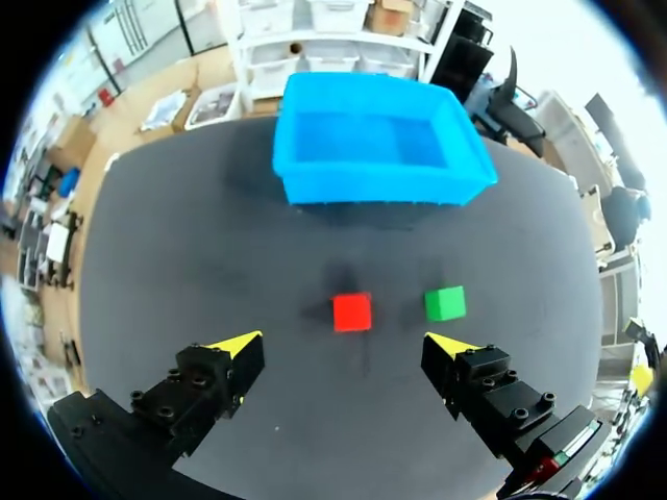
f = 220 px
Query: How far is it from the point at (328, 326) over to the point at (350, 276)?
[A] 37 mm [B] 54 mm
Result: [B]
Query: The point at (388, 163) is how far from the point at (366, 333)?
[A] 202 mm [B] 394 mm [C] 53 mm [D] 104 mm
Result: [A]
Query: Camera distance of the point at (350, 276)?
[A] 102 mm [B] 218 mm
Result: [B]
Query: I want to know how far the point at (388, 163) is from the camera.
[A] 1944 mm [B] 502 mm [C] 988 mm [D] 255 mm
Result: [D]
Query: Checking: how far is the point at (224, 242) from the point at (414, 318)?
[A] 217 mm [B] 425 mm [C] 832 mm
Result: [A]
